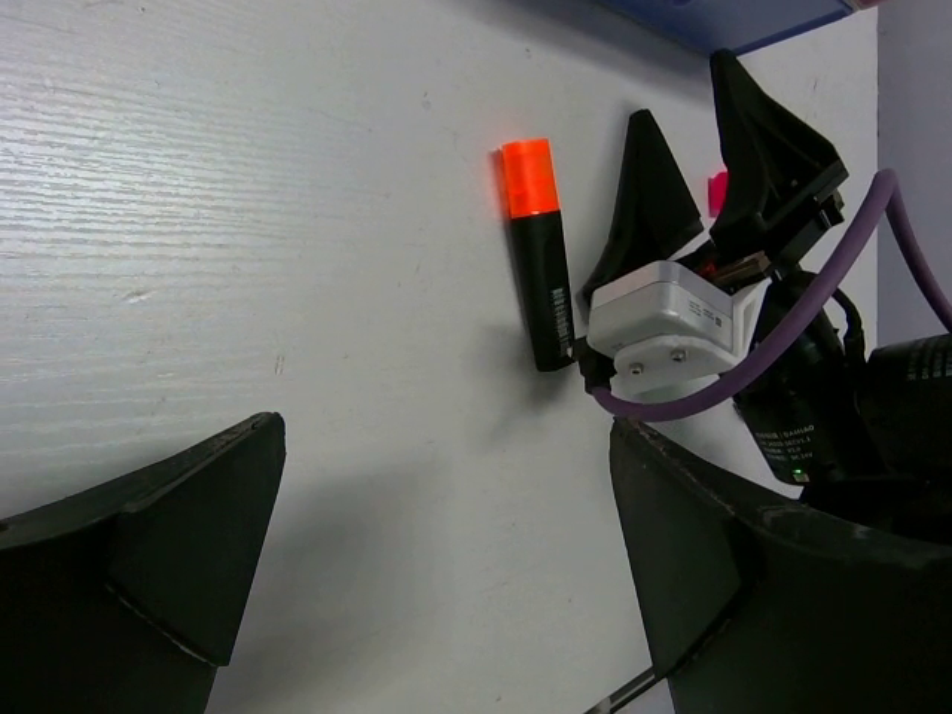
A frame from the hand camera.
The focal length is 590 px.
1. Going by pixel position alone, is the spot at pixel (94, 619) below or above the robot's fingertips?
Below.
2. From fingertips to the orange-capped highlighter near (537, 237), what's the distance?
~0.138 m.
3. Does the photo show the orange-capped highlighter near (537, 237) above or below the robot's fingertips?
Above.
